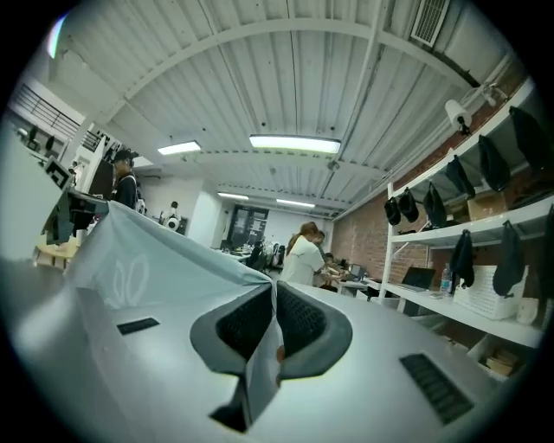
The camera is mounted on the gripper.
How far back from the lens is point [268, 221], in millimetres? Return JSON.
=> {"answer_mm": 4557}
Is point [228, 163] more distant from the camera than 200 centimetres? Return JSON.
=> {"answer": true}
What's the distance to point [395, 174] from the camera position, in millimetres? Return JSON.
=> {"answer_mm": 1555}
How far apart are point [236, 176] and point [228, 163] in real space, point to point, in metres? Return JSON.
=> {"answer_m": 0.704}
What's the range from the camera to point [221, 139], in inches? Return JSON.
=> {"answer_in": 85.3}
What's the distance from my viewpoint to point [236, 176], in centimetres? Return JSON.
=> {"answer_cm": 368.9}
